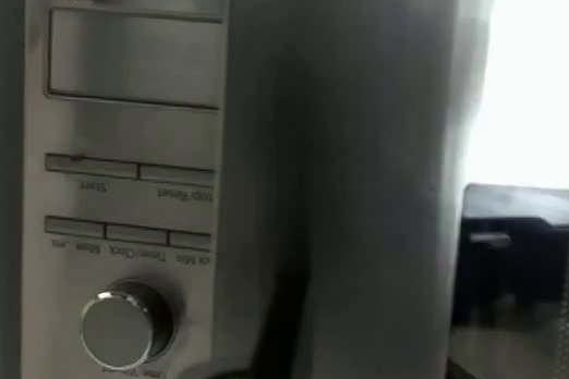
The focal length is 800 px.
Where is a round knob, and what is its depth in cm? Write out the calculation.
Location: (126, 315)
Opposite edges: (85, 350), (165, 301)
Size in the image = sqrt((165 - 85)^2 + (350 - 301)^2) = 94 px
Actual size: about 3.1 cm
Depth = focal length * actual size / size in the image = 800 * 3.1 / 94 = 26.4 cm
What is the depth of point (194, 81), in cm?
26.9
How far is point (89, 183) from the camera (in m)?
0.280
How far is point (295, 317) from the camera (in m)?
0.133
